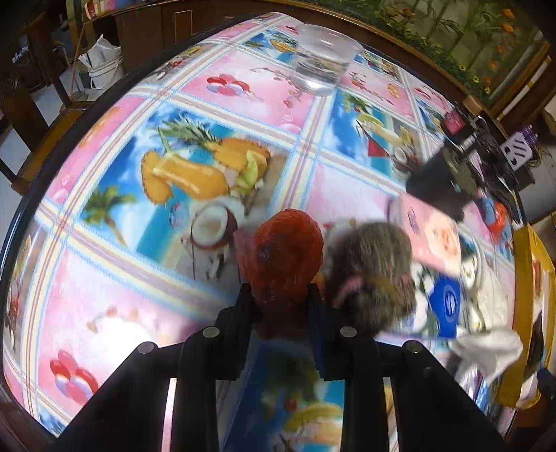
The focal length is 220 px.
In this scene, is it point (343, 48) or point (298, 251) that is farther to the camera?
point (343, 48)

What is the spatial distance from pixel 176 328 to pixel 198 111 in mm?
176

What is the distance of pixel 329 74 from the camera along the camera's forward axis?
0.198 m

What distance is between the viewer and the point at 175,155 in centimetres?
14.9

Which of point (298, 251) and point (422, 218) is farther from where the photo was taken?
point (422, 218)

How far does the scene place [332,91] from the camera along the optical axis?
231 mm

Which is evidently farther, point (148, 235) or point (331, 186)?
point (331, 186)

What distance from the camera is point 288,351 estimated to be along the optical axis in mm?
119

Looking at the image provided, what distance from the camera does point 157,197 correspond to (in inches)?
5.30

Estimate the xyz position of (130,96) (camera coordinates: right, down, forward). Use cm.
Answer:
(-15.2, -13.5, 15.9)

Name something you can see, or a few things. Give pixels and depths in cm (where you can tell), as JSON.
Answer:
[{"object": "clear cup", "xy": [323, 60]}, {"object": "black pot", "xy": [438, 185], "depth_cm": 15.0}, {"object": "red mesh puff", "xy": [286, 249]}, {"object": "pink tissue pack", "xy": [430, 235], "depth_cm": 14.5}]

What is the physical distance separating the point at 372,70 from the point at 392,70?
97 mm

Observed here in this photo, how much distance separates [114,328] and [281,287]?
0.109 metres

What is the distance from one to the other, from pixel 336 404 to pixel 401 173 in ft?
0.714

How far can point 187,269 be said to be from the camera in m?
0.125

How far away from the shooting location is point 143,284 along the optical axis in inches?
4.46

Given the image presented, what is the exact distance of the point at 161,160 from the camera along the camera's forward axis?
0.145 meters

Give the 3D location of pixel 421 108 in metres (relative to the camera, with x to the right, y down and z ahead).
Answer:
(0.256, -0.215, 0.292)
